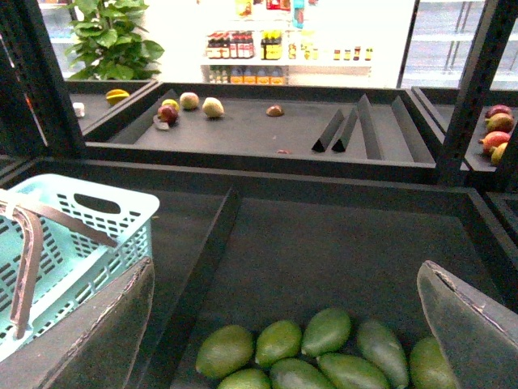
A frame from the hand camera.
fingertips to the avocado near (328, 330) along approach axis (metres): 0.238
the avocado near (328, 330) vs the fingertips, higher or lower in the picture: lower
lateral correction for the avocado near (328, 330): right
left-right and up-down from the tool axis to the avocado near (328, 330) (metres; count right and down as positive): [0.093, 0.337]
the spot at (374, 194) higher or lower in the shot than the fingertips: higher
